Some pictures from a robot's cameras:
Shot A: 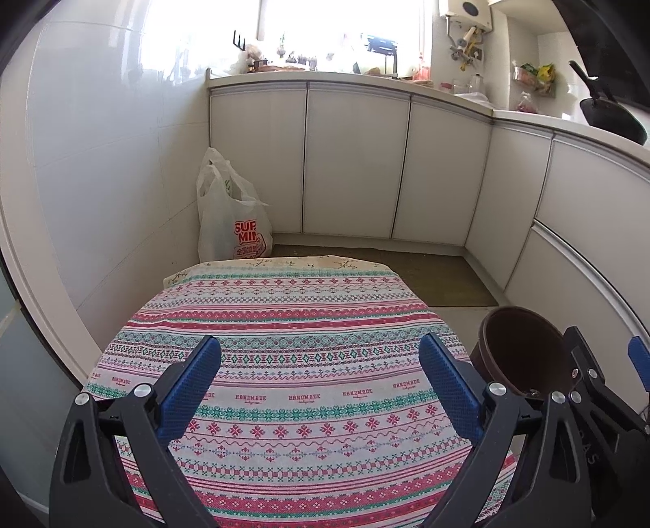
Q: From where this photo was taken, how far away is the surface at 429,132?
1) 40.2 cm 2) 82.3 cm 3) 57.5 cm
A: 2
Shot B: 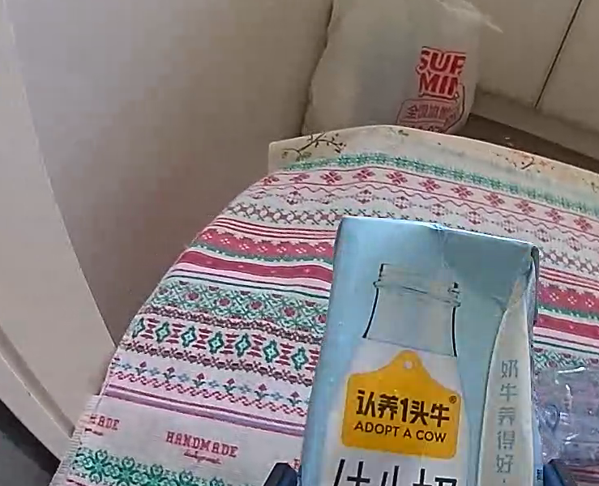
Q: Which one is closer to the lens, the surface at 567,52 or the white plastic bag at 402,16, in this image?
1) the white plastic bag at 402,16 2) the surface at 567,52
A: 1
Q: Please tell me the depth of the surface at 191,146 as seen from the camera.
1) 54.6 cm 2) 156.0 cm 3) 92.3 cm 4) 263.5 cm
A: 1
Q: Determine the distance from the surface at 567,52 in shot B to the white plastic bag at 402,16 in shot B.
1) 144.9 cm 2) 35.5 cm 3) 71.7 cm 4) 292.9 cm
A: 2
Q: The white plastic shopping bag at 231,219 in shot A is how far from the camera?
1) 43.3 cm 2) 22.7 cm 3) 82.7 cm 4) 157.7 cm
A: 3
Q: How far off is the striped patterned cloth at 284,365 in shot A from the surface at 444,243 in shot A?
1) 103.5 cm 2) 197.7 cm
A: 1
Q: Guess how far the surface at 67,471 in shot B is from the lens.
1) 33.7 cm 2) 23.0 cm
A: 2
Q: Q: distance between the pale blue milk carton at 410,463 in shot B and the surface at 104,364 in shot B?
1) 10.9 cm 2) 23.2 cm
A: 2
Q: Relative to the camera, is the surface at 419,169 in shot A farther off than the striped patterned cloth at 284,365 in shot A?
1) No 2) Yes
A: 2
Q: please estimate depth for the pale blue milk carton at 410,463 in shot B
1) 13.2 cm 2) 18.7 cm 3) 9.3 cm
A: 3
